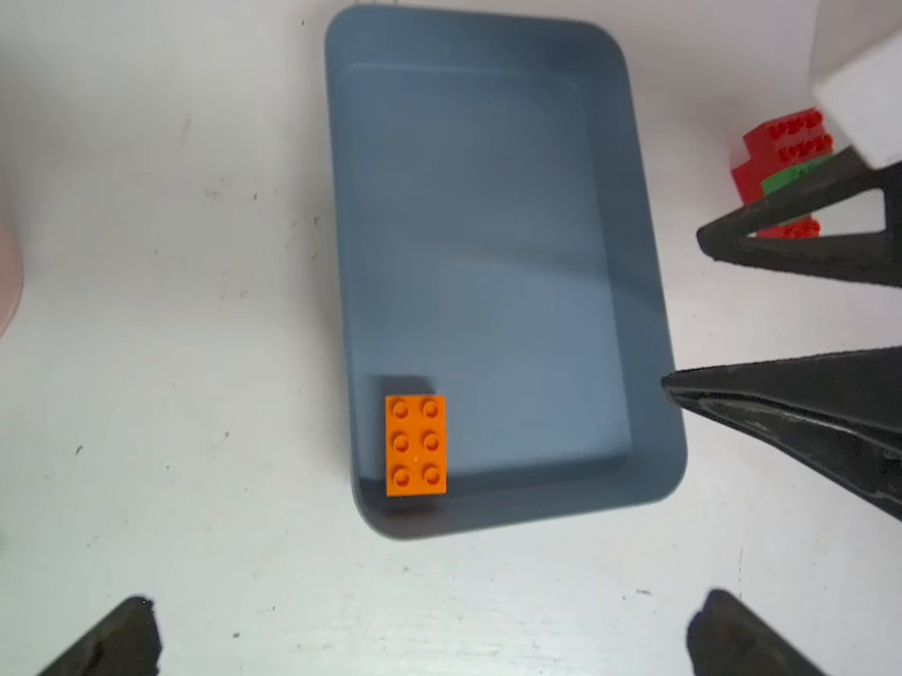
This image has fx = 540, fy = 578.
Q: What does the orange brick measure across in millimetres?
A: I'd estimate 32 millimetres.
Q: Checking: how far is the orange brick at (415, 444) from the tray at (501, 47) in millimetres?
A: Roughly 231 millimetres in a straight line.
